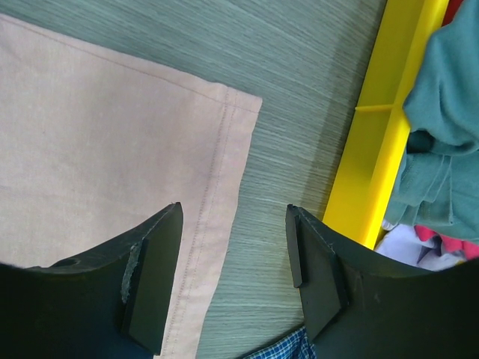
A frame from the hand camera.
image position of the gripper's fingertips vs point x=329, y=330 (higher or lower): higher
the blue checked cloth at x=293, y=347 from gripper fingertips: 0.18m
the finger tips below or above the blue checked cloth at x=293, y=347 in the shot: above
